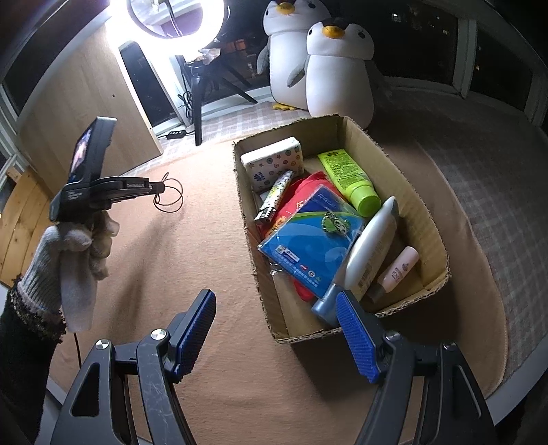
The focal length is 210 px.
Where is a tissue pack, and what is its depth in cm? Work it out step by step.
Location: (274, 162)
Edge pixels: (247, 175), (302, 155)
Size in the image = sqrt((302 - 247)^2 + (175 - 155)^2) = 59 px
Actual size ≈ 7.5 cm
Distance from the camera = focal length * actual size / size in the image = 210 * 7.5 / 59 = 26.7 cm
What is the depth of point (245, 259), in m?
0.254
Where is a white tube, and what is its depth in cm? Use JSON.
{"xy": [370, 249], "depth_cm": 17.3}
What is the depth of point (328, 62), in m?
0.221
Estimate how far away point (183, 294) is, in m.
0.248
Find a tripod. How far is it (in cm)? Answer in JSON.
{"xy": [197, 113], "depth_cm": 37.7}
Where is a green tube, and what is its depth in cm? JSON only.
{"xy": [349, 178], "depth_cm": 23.2}
